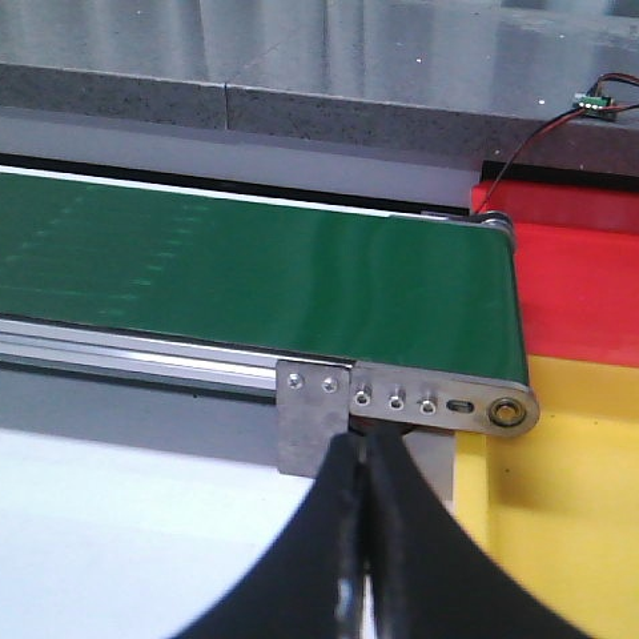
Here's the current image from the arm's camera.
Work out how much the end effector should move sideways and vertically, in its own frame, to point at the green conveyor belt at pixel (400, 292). Right: 1.6 centimeters, down: 4.2 centimeters
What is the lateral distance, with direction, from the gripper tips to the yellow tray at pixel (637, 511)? Right: 12.6 centimeters
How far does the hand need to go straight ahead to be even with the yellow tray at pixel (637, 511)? Roughly 16.0 centimeters
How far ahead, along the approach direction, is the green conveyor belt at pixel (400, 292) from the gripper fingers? Roughly 22.0 centimeters
